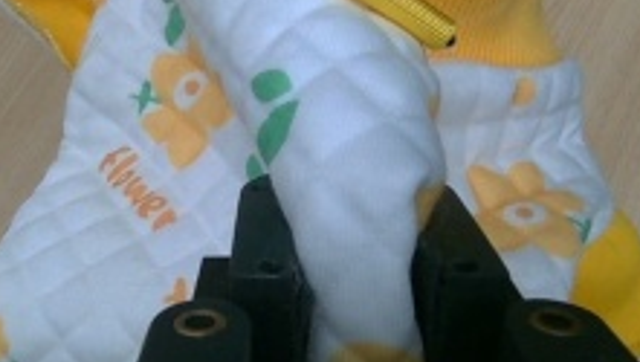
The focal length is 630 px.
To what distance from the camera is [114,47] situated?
0.143 m

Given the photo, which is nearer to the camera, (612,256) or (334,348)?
(334,348)

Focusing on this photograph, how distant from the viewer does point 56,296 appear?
4.37 inches

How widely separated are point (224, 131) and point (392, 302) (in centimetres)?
5.7

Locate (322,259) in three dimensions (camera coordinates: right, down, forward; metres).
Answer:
(0.000, 0.010, 0.084)

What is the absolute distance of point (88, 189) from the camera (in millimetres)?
132

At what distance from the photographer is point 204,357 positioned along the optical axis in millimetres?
65

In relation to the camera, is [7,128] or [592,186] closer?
[592,186]

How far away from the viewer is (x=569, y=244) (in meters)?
0.129

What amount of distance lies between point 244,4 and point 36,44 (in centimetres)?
21.3

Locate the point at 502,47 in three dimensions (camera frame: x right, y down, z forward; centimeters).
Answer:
(4.2, -3.1, 14.9)

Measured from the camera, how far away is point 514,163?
15.1 centimetres

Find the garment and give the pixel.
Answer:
[346,131]

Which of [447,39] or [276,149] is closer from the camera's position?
[276,149]

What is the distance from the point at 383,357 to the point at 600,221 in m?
0.086

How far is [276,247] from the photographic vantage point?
0.275 feet

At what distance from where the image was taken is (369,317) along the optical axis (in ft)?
0.271
